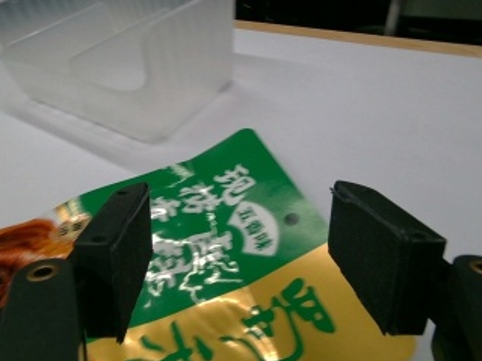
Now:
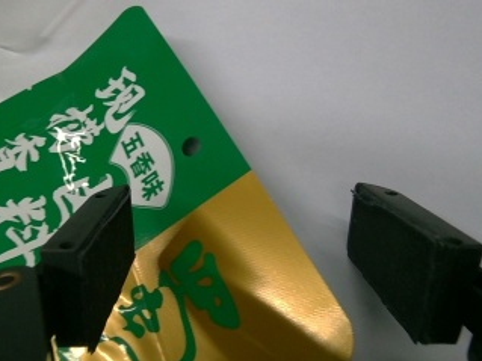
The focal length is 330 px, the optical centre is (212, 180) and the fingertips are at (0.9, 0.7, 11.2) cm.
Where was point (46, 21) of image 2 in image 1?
[168, 126]
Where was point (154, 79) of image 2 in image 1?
[261, 174]
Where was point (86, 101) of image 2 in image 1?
[207, 182]
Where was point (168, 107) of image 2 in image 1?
[272, 193]
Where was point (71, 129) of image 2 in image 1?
[196, 198]
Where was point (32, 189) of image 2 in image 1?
[171, 234]
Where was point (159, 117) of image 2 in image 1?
[266, 198]
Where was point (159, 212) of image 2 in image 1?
[270, 258]
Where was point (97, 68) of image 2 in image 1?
[216, 162]
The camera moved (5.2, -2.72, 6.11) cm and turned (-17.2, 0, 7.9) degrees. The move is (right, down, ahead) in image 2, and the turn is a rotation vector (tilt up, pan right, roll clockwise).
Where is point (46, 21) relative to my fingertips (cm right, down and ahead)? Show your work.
In image 1: (168, 126)
Lens distortion: small
Corrected for the turn = (168, 126) rotated by (17.2, 0, -7.9) degrees = (149, 23)
Shift in x = 149 − 46 = 103 px
Pixels from centre = 149 − 212 = -63 px
Depth = (focal length × move right − pixels from centre × move ahead) / shift = (330 × 5.2 − (-63) × 6.11) / 103 = (1716 − (-384.93)) / 103 = 2100.93 / 103 = 20.4 cm
Right of the camera ≈ -10.4 cm
Down from the camera ≈ -10.0 cm
From the fingertips = (right, down, depth) − fingertips = (-10.4, -10.0, 20.4) − (0.9, 0.7, 11.2) = (-11.3, -10.7, 9.2) cm
If I closed now, would that point be between the fingertips? no
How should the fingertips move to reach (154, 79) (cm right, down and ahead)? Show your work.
In image 1: (261, 174)
Lens distortion: small
Corrected for the turn = (261, 174) rotated by (17.2, 0, -7.9) degrees = (255, 64)
Shift in x = 255 − 154 = 101 px
Pixels from centre = 255 − 212 = 43 px
Depth = (focal length × move right − pixels from centre × move ahead) / shift = (330 × 5.2 − 43 × 6.11) / 101 = (1716 − 262.73) / 101 = 1453.27 / 101 = 14.4 cm
Right of the camera = (x − centre x) × depth / focal length = (154 − 212) × 14.4 / 330 = -2.5 cm
Down from the camera = (y − centre y) × depth / focal length = (79 − 180) × 14.4 / 330 = -4.4 cm
From the fingertips = (right, down, depth) − fingertips = (-2.5, -4.4, 14.4) − (0.9, 0.7, 11.2) = (-3.4, -5.1, 3.2) cm
If I closed now, would that point be between the fingertips? no
